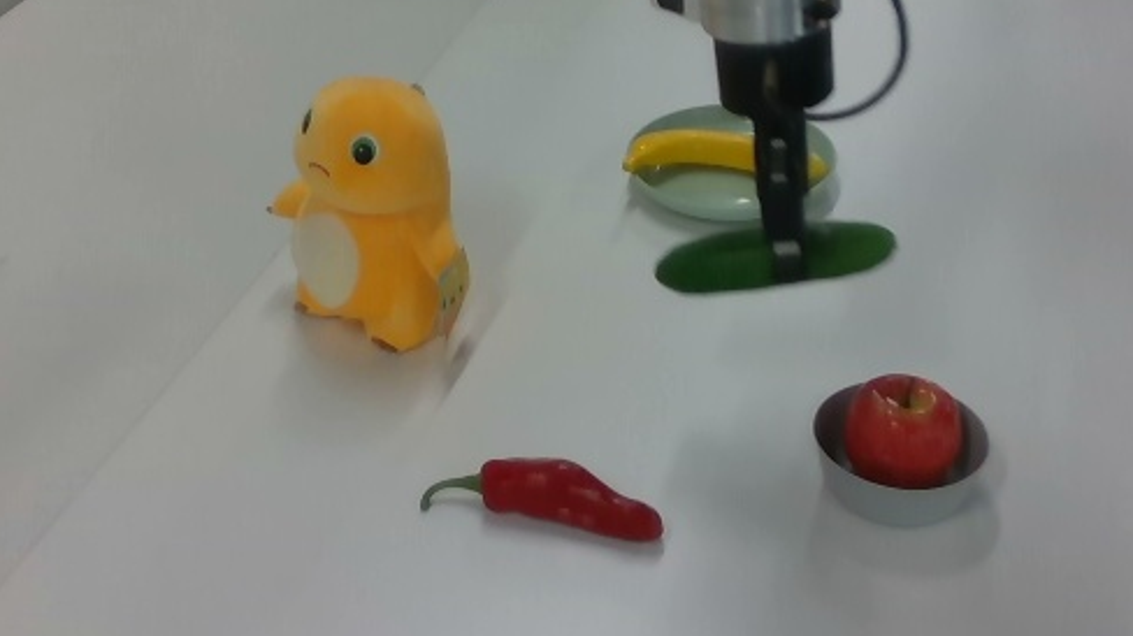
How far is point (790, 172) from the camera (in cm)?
90.0
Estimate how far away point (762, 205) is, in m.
0.920
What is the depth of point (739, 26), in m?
0.881
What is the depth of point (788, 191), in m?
0.908
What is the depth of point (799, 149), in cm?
93.8
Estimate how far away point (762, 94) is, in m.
0.906
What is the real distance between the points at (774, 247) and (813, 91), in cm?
11.4
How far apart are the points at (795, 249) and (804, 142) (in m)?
0.077
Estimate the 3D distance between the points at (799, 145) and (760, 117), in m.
0.041
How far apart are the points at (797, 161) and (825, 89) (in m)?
0.052
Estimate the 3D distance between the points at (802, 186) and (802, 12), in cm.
12.6
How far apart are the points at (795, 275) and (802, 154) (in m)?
0.090
